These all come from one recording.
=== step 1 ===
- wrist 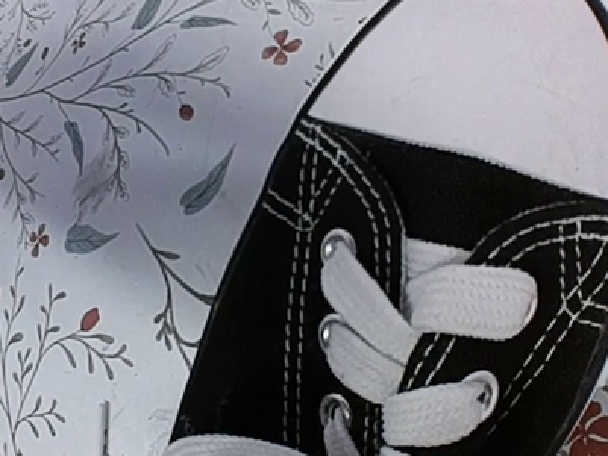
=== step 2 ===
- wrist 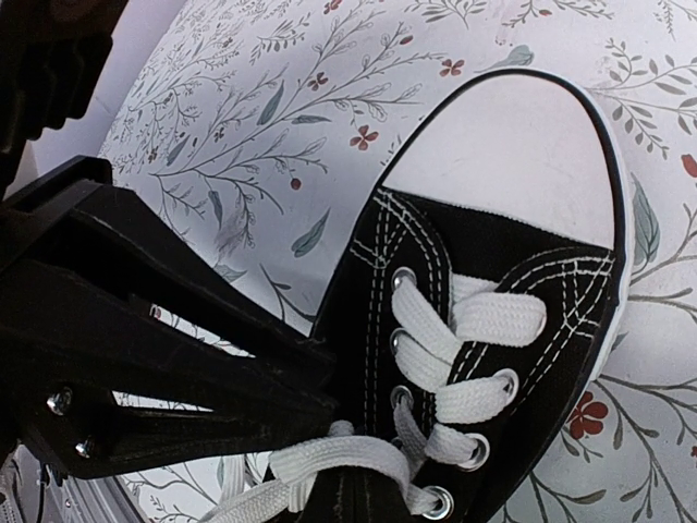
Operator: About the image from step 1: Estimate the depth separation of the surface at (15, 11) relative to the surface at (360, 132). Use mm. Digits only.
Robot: 191
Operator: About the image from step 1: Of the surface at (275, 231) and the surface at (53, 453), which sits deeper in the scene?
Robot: surface at (53, 453)
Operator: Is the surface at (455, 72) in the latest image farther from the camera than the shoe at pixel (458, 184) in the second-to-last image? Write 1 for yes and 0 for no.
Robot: 1
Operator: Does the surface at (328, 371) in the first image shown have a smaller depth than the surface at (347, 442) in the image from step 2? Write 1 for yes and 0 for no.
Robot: 0
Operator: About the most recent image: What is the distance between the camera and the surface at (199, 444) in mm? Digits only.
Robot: 84
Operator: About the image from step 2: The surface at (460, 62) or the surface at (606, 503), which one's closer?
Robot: surface at (606, 503)
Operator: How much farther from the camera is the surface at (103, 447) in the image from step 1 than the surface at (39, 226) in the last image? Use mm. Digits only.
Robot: 96
